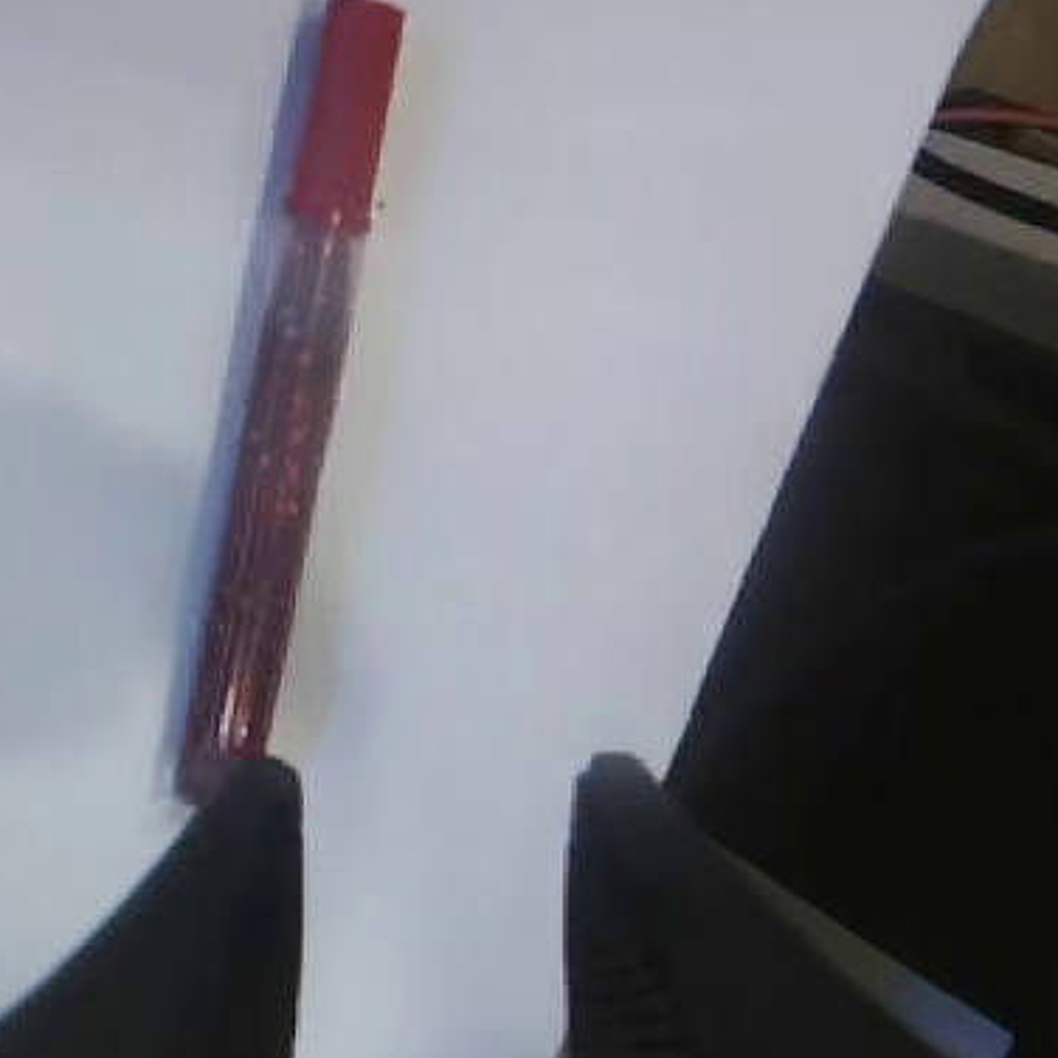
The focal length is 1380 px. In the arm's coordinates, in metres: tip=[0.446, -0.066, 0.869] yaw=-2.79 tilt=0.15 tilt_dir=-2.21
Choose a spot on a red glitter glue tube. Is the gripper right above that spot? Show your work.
Red glitter glue tube: at (285, 398)
Where the gripper would land: (346, 496)
Gap right in the picture ≈ -0.010 m
Gap up in the picture ≈ 0.019 m
Picture right, in the arm's axes = (cos(yaw), sin(yaw)) = (cos(-2.79), sin(-2.79)) = (-0.939, -0.344)
Picture up, in the arm's axes = (-sin(yaw), cos(yaw)) = (0.344, -0.939)
Move = gap right × picture right + gap up × picture up = -0.010 × (-0.939, -0.344) + 0.019 × (0.344, -0.939) = (0.016, -0.014) m
Target = tip + move = (0.446, -0.066) + (0.016, -0.014) = (0.462, -0.080) m
Distance to move = √(0.016² + (-0.014)²) = 0.021 m
Lined up (within 0.02 m)? 0.021 ≥ 0.02, so no
